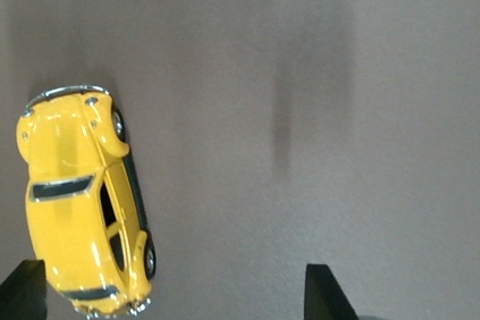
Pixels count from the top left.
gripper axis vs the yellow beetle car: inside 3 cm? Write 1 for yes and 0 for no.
0
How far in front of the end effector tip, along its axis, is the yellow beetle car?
In the pointing direction, the distance still to close between the jaws and the yellow beetle car is 2.0 cm.
